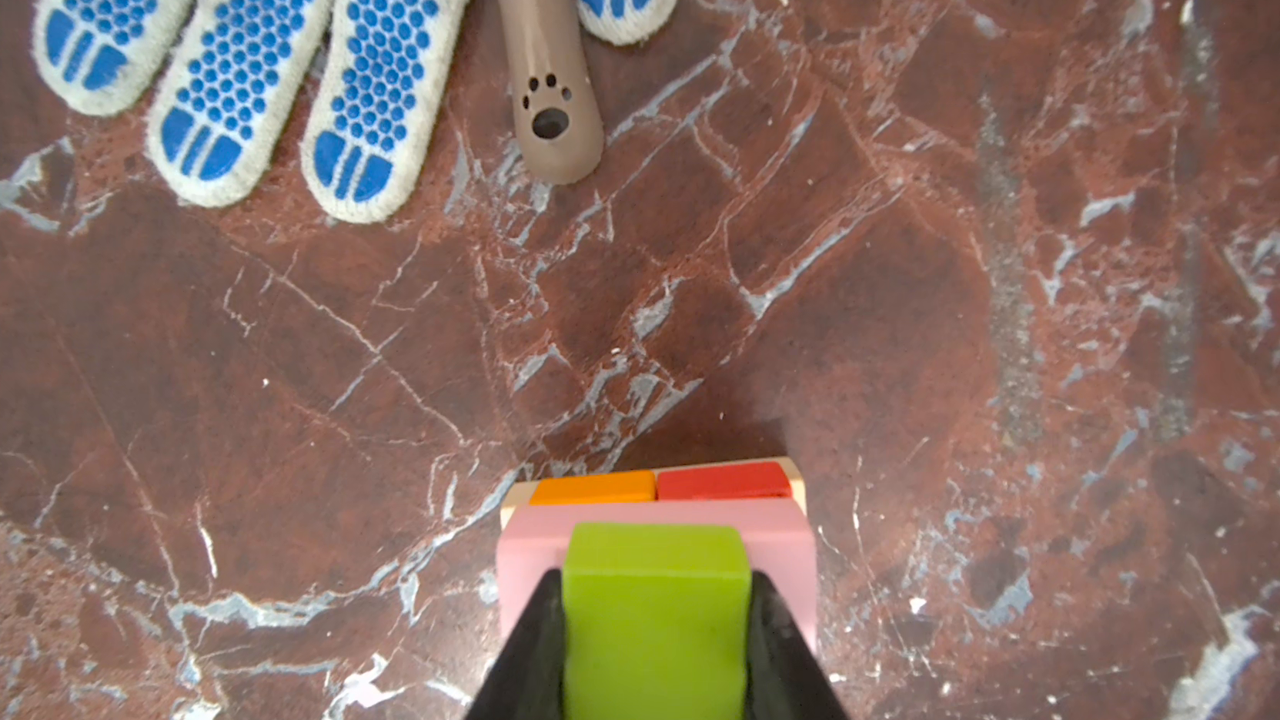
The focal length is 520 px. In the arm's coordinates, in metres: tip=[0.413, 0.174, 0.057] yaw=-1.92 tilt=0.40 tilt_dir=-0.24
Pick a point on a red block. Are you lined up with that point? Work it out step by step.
Red block: at (723, 480)
Spot straight below the gripper: (643, 595)
Offset right in the image ≈ 0.017 m
Offset up in the image ≈ 0.008 m
Image right, in the arm's axes = (cos(yaw), sin(yaw)) = (cos(-1.92), sin(-1.92)) = (-0.342, -0.940)
Image up, in the arm's axes = (-sin(yaw), cos(yaw)) = (0.940, -0.342)
Move = offset right × image right + offset up × image up = 0.017 × (-0.342, -0.940) + 0.008 × (0.940, -0.342) = (0.002, -0.019) m
Goal = tip + move = (0.413, 0.174) + (0.002, -0.019) = (0.415, 0.155) m
Length of the move = √(0.002² + (-0.019)²) = 0.019 m
Lined up (within 0.02 m)? 0.019 < 0.02, so yes
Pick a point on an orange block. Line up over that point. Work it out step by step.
Orange block: at (593, 487)
Spot straight below the gripper: (643, 595)
Offset right in the image ≈ -0.013 m
Offset up in the image ≈ 0.008 m
Image right, in the arm's axes = (cos(yaw), sin(yaw)) = (cos(-1.92), sin(-1.92)) = (-0.342, -0.940)
Image up, in the arm's axes = (-sin(yaw), cos(yaw)) = (0.940, -0.342)
Move = offset right × image right + offset up × image up = -0.013 × (-0.342, -0.940) + 0.008 × (0.940, -0.342) = (0.012, 0.009) m
Goal = tip + move = (0.413, 0.174) + (0.012, 0.009) = (0.425, 0.183) m
Length of the move = √(0.012² + 0.009²) = 0.015 m
Lined up before moving (within 0.02 m)? 0.015 < 0.02, so yes
